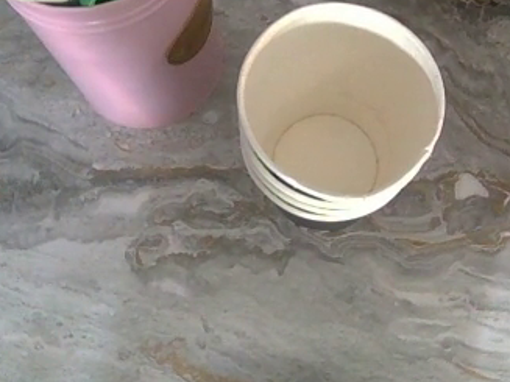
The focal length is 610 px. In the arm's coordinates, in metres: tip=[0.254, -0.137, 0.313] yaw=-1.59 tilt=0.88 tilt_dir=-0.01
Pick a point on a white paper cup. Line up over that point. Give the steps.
White paper cup: pixel (340, 86)
Where the gripper would land: (289, 371)
Error right in the picture ~ 0.028 m
Error up in the picture ~ 0.142 m
Picture right, in the arm's axes = (cos(yaw), sin(yaw)) = (cos(-1.59), sin(-1.59)) = (-0.019, -1.000)
Picture up, in the arm's axes = (-sin(yaw), cos(yaw)) = (1.000, -0.019)
Move = error right * picture right + error up * picture up = 0.028 * (-0.019, -1.000) + 0.142 * (1.000, -0.019) = (0.141, -0.031) m
Target = tip + move = (0.254, -0.137) + (0.141, -0.031) = (0.395, -0.168) m
Distance to move = sqrt(0.141**2 + (-0.031)**2) = 0.144 m
Lined up to begin with (within 0.02 m)? 0.144 >= 0.02, so no
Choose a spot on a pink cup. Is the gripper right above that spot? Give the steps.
Pink cup: pixel (142, 55)
Where the gripper would land: (289, 371)
Error right in the picture ~ -0.079 m
Error up in the picture ~ 0.156 m
Picture right, in the arm's axes = (cos(yaw), sin(yaw)) = (cos(-1.59), sin(-1.59)) = (-0.019, -1.000)
Picture up, in the arm's axes = (-sin(yaw), cos(yaw)) = (1.000, -0.019)
Move = error right * picture right + error up * picture up = -0.079 * (-0.019, -1.000) + 0.156 * (1.000, -0.019) = (0.158, 0.076) m
Target = tip + move = (0.254, -0.137) + (0.158, 0.076) = (0.412, -0.061) m
Distance to move = sqrt(0.158**2 + 0.076**2) = 0.175 m
Lined up (within 0.02 m)? 0.175 >= 0.02, so no
